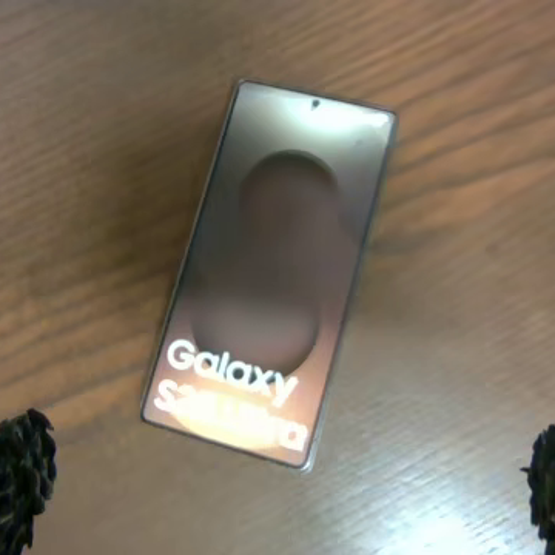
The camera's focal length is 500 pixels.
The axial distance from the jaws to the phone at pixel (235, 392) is 101 mm.
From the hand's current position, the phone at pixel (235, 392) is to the left.
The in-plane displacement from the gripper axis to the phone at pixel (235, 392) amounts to 24 mm left and 67 mm down.
